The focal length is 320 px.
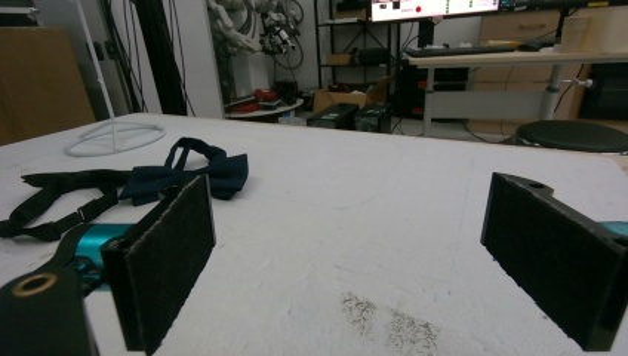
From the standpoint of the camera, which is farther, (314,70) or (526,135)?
(314,70)

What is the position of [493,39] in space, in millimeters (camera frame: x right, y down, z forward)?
(1164, -893, 2073)

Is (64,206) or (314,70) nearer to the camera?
(64,206)

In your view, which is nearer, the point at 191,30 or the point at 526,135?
the point at 526,135

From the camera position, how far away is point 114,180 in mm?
326

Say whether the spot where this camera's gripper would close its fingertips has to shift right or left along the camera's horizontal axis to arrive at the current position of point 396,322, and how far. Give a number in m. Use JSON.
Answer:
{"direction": "right", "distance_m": 0.032}

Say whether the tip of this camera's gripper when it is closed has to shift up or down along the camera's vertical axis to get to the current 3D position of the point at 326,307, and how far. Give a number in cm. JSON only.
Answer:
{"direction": "down", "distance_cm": 6.3}

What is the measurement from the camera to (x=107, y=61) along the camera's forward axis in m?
1.954

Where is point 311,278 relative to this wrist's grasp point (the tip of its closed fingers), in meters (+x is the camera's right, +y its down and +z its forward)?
(-0.010, 0.054, 0.080)

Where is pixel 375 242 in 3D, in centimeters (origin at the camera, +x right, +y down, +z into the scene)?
(4.2, 4.5, 22.0)

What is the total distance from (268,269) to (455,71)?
2.581m

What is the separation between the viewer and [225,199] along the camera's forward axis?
11.53 inches

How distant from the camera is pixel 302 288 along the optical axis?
185mm

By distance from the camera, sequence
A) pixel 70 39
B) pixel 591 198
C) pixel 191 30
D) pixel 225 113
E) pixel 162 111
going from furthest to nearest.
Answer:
pixel 225 113, pixel 191 30, pixel 70 39, pixel 162 111, pixel 591 198

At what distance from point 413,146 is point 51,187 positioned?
1.260ft

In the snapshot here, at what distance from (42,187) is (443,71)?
2.570 m

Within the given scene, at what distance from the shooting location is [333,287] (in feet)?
0.605

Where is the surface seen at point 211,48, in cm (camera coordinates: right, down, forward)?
(-77.3, -96.3, 240.0)

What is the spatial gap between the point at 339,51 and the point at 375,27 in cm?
42.3

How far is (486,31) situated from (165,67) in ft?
6.431

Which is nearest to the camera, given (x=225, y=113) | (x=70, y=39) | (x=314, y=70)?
(x=70, y=39)

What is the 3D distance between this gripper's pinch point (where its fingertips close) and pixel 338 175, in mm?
212

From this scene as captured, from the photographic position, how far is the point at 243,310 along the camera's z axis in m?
0.173

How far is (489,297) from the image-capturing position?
16.9 cm

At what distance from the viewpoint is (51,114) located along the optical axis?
169.3cm

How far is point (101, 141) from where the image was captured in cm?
49.7

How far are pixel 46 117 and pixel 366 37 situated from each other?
2579 millimetres
